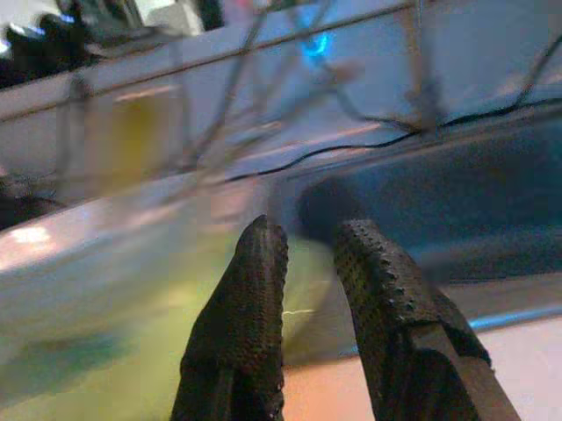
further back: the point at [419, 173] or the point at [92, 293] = The point at [419, 173]
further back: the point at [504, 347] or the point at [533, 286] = The point at [533, 286]
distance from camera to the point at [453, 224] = 20.7 in
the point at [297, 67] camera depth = 21.7 in
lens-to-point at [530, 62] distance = 21.7 in
